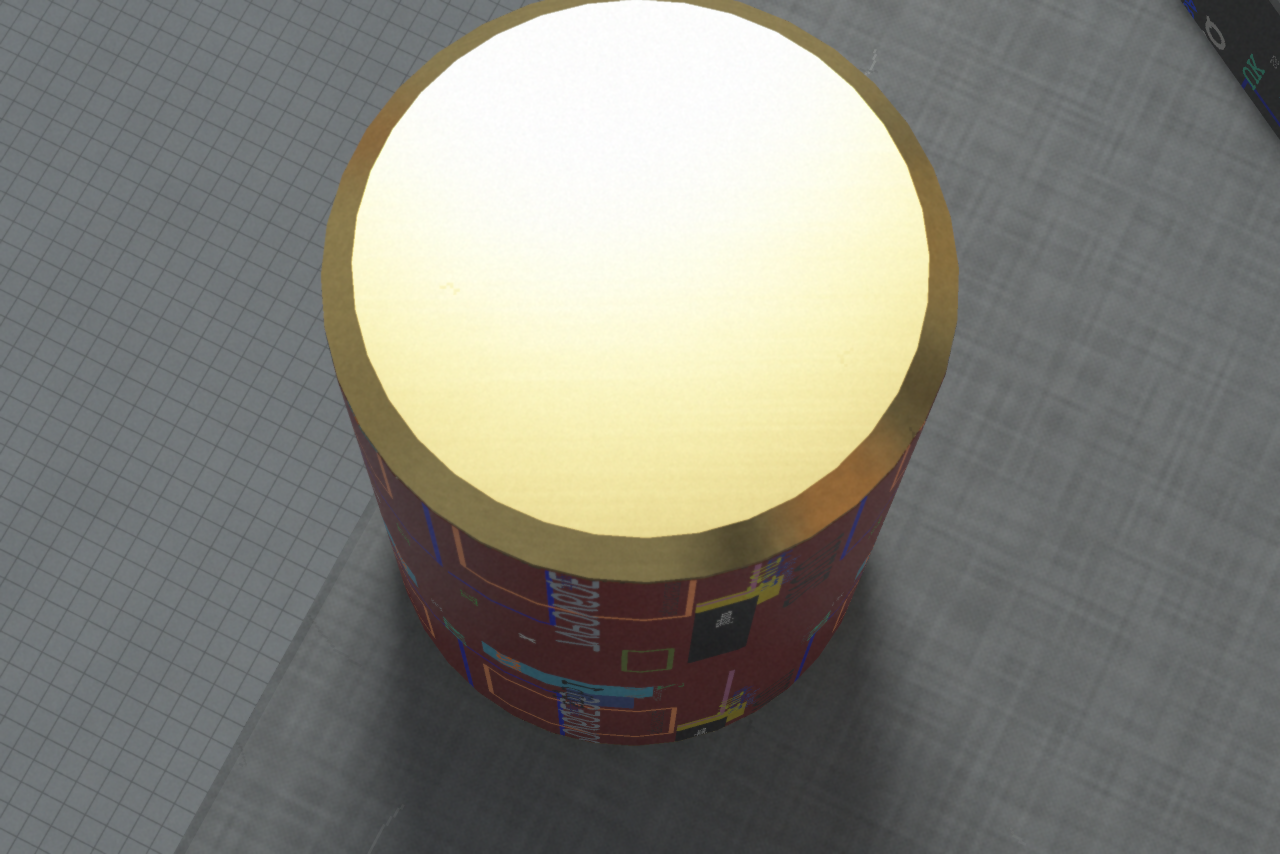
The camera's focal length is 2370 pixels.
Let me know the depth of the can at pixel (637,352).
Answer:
26.8cm
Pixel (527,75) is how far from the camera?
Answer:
27.8cm
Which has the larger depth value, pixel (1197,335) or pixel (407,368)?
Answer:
pixel (1197,335)
